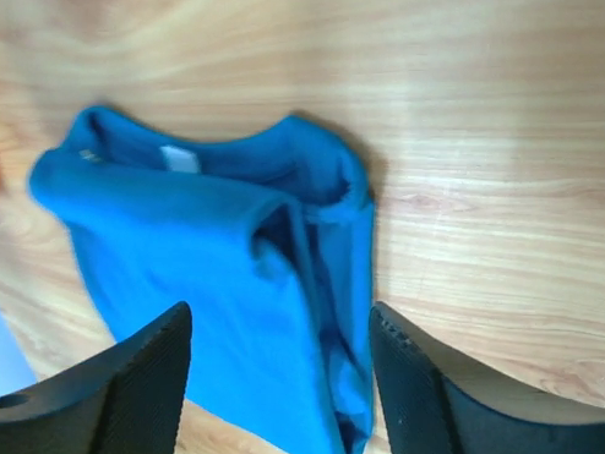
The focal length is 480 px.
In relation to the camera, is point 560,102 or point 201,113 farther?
point 201,113

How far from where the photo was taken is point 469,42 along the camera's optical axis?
16.6 centimetres

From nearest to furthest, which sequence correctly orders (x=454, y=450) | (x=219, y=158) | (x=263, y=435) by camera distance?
(x=454, y=450), (x=219, y=158), (x=263, y=435)

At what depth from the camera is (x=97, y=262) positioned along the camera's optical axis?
327 millimetres

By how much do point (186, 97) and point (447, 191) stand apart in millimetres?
143

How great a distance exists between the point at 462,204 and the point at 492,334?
6.5 cm

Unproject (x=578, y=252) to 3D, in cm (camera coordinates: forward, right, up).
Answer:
(17.8, 10.3, -1.0)

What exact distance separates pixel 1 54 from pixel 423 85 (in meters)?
0.308

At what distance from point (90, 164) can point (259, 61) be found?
13.1cm

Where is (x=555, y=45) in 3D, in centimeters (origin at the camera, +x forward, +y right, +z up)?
(15.3, 8.0, 5.7)

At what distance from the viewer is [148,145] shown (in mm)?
271

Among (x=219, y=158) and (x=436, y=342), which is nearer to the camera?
(x=436, y=342)

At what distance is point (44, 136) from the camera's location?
352 mm

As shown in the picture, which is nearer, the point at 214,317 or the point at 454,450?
the point at 454,450

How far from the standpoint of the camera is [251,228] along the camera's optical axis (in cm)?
20.2

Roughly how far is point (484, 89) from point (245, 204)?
4.11 inches

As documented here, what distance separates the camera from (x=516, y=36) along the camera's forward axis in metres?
0.157

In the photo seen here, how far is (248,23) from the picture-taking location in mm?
210

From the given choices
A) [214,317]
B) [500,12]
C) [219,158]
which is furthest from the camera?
[214,317]

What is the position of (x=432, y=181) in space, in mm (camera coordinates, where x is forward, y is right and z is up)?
(197, 53, 18)

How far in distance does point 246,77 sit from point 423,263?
119 mm

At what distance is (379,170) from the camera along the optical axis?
20.9 cm

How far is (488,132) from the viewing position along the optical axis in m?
0.176
